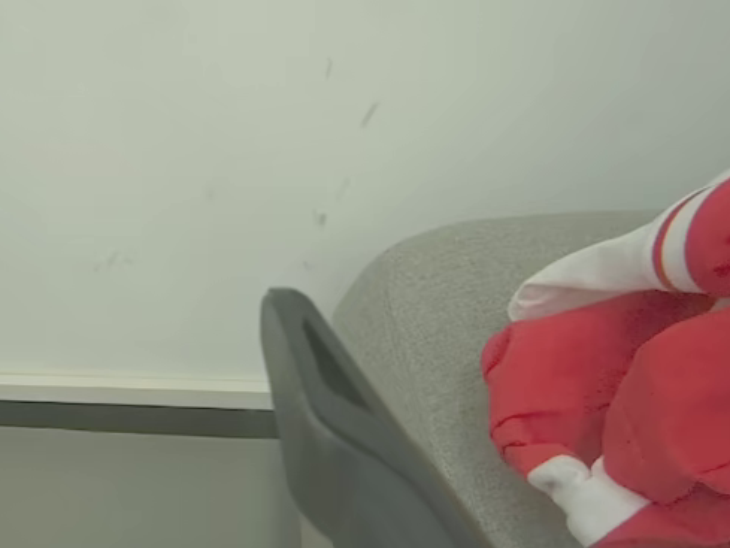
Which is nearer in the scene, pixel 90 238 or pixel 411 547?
pixel 411 547

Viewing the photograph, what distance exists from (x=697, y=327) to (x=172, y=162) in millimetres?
405

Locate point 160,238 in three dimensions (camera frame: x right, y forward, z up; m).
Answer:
(-0.168, 0.591, 0.031)

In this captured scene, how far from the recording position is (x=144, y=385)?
0.66m

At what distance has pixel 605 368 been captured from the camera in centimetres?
29.0

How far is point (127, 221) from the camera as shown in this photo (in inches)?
22.84

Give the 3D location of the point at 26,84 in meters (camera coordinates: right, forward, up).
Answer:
(-0.252, 0.510, 0.148)

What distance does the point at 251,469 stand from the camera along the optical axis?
69.3 centimetres

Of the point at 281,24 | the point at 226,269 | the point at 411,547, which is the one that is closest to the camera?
the point at 411,547

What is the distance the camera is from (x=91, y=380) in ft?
2.16

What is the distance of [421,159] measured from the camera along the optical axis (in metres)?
0.58

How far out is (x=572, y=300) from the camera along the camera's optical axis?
12.42 inches

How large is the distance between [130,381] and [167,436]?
0.08 m

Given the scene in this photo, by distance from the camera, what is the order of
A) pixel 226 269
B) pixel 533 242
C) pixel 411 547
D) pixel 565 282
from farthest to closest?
pixel 226 269
pixel 533 242
pixel 565 282
pixel 411 547

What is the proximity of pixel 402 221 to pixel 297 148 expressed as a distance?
0.10 metres

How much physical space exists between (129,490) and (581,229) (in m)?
0.45

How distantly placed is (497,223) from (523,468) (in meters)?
0.22

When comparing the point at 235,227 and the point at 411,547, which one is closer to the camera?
the point at 411,547

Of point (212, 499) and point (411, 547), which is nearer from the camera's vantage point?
point (411, 547)

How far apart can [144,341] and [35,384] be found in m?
0.12

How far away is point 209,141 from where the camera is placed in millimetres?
553

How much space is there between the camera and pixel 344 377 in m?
0.10

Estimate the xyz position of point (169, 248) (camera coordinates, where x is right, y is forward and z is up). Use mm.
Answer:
(-162, 596, 22)
